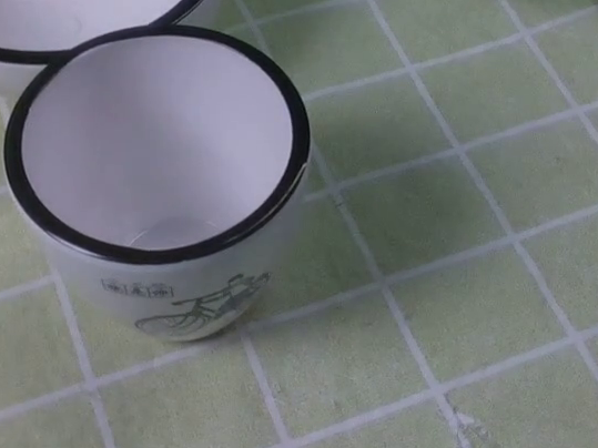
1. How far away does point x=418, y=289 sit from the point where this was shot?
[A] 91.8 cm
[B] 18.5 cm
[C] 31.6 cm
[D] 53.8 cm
C
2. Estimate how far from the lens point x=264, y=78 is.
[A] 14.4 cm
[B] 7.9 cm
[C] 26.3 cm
C
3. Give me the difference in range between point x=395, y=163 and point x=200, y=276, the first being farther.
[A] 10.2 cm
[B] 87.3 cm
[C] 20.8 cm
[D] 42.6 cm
A
